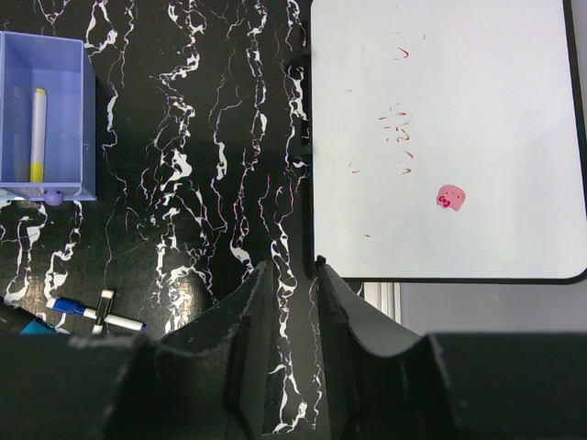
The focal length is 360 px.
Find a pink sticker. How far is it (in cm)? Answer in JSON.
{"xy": [451, 196], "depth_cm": 37.6}
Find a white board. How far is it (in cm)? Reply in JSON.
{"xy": [465, 78], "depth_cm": 37.8}
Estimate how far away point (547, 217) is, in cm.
32.1
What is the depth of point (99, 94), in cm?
45.8
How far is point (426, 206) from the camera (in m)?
0.392
